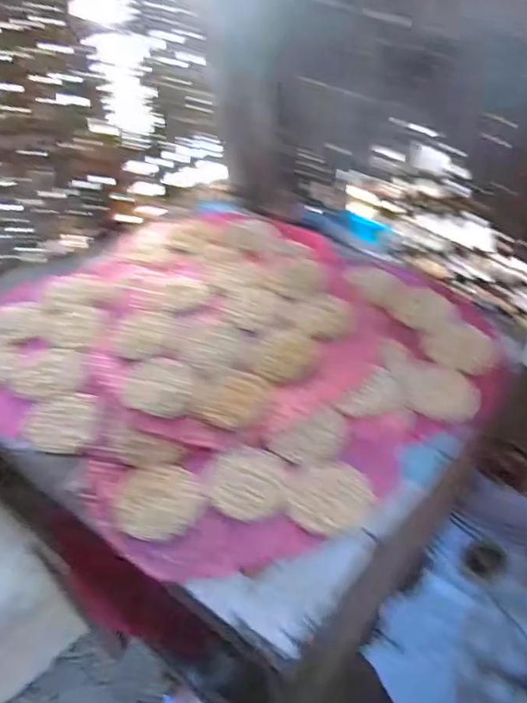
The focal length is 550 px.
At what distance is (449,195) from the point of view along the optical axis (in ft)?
3.03

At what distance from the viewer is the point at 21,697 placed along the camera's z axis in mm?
1289

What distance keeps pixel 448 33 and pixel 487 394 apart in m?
0.56

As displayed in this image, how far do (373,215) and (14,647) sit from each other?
1187 mm

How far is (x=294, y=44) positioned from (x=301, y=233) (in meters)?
0.38

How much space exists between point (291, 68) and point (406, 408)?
74.4 cm

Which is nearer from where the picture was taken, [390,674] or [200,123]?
[390,674]

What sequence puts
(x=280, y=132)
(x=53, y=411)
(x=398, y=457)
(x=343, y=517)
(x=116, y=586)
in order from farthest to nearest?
(x=116, y=586), (x=280, y=132), (x=53, y=411), (x=398, y=457), (x=343, y=517)

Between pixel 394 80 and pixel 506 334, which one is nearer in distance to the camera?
pixel 506 334

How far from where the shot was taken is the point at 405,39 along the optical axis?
88.4 centimetres

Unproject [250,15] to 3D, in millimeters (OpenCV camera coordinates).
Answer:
(-11, -583, 1038)

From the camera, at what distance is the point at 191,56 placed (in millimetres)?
1084

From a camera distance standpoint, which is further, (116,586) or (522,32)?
(116,586)

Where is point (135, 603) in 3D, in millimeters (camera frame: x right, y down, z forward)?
(-304, 624, 1353)

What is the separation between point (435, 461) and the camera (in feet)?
1.82

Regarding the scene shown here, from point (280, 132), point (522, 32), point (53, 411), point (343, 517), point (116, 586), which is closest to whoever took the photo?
point (343, 517)

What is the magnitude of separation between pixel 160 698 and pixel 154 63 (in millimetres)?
1317

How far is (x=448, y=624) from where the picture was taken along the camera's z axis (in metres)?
0.64

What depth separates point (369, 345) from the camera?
0.67 metres

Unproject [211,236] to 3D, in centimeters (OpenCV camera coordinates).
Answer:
(-7.3, -17.1, 89.1)

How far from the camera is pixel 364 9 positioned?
90.7cm

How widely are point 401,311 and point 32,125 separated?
686mm

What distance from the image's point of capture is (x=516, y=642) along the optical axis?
0.61 m
